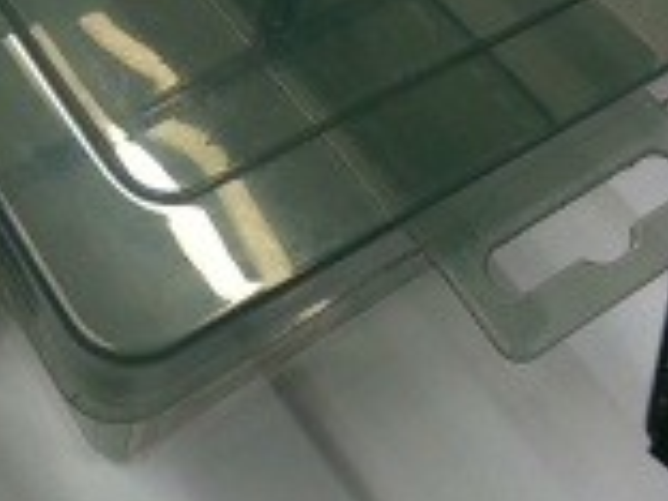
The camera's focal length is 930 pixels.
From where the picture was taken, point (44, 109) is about 15.1 centimeters away.
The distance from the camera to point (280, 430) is 13.7 centimeters.
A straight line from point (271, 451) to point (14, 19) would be 8.7 centimeters long.
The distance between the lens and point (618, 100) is 12.3 centimeters.
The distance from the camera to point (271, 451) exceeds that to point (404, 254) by 2.3 centimeters.
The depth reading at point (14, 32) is 15.7 centimeters.
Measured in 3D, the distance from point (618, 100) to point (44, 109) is 8.7 centimeters.
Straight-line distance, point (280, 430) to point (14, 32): 8.3 centimeters.
